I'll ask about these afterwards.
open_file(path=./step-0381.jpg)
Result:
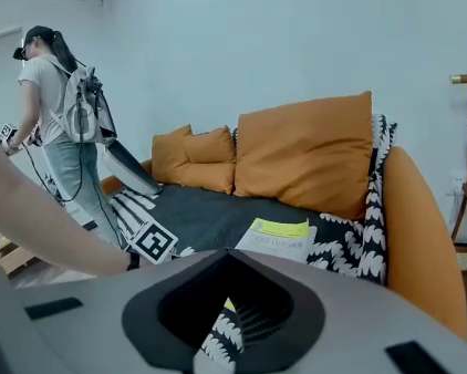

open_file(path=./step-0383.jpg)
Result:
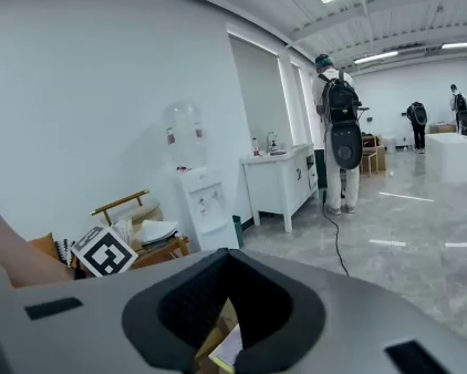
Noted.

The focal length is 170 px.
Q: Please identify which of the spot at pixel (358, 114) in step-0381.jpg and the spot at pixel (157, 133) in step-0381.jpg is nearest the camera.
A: The spot at pixel (358, 114) in step-0381.jpg is closer.
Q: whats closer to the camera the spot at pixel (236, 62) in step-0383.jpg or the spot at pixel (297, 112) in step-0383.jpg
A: The spot at pixel (236, 62) in step-0383.jpg is closest.
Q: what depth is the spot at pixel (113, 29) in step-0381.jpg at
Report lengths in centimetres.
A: The camera is 117.4 cm from the spot at pixel (113, 29) in step-0381.jpg.
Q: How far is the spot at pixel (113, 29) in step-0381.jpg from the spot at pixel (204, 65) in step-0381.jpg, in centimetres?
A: Close to 171.8 cm.
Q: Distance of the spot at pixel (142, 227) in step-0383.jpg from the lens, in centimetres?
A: 64.0 cm or so.
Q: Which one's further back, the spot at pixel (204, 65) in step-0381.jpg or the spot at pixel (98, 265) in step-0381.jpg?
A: The spot at pixel (204, 65) in step-0381.jpg, I'd say.
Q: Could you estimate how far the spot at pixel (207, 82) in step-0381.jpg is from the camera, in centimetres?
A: About 85.5 cm from the camera.
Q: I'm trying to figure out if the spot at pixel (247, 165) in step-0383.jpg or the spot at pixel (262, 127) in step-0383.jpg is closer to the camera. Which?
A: The spot at pixel (247, 165) in step-0383.jpg is closest.
